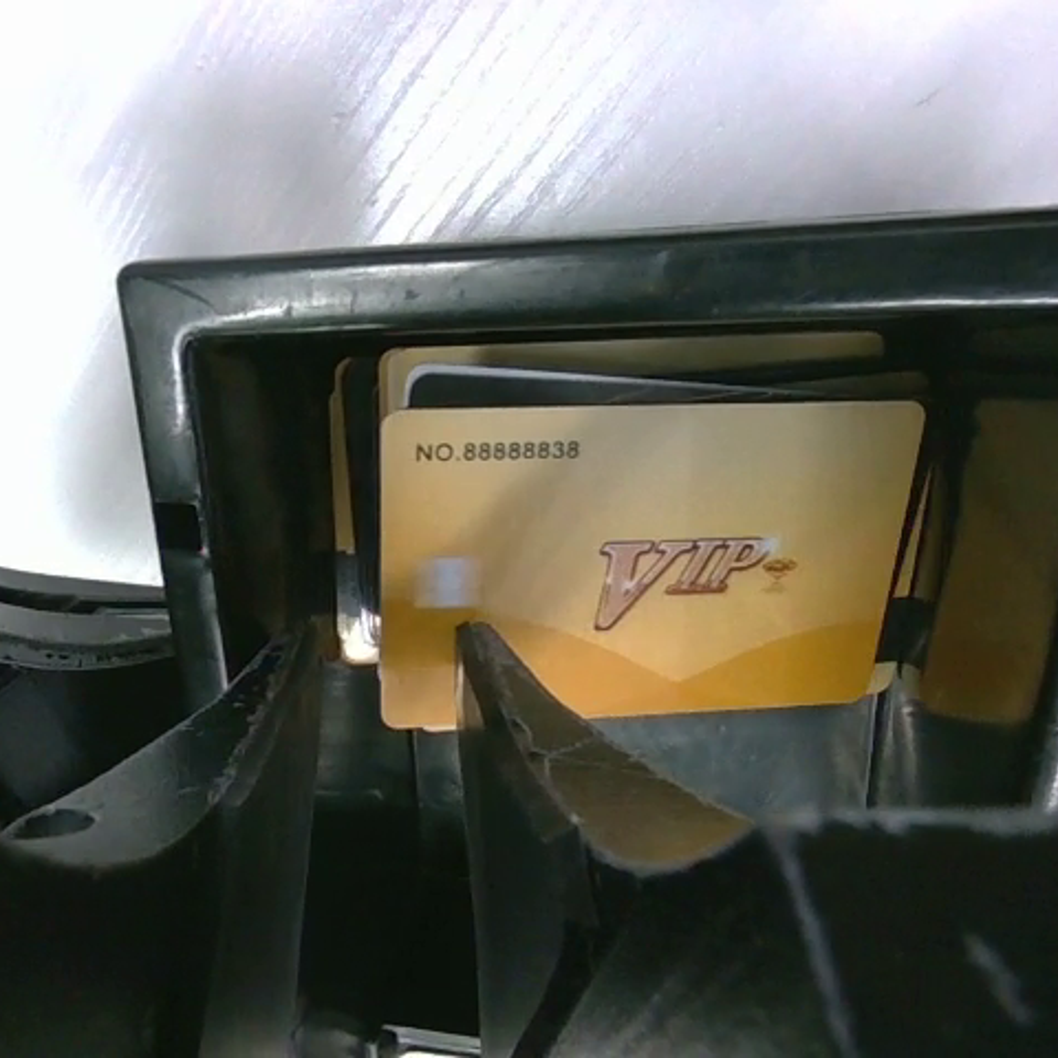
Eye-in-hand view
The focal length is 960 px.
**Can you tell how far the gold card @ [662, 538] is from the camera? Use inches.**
5.4 inches.

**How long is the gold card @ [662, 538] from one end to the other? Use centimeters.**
7.5 centimeters.

